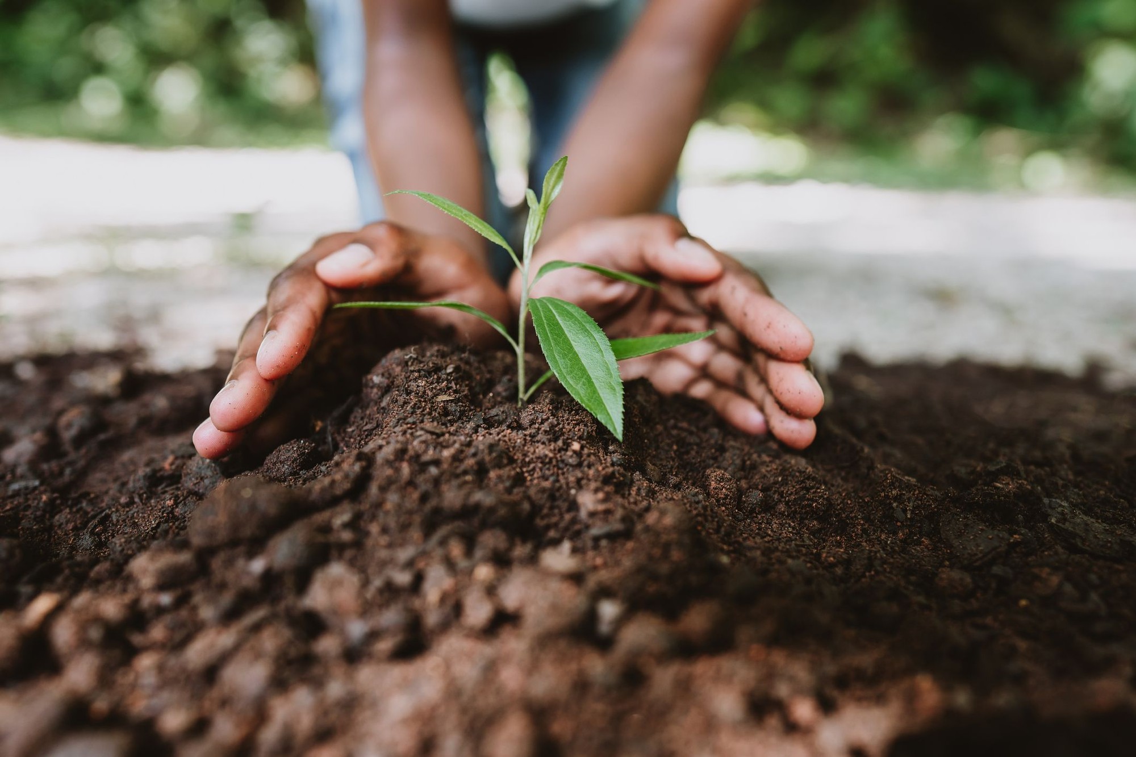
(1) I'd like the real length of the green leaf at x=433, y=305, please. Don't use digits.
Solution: Seven centimetres.
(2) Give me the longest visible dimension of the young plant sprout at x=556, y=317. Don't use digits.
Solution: Eleven centimetres.
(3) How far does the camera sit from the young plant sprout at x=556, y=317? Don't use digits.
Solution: Thirty-four centimetres.
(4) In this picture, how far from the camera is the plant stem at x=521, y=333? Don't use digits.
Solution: Thirty-six centimetres.
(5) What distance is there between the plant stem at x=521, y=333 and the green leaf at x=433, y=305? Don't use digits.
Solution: Four centimetres.
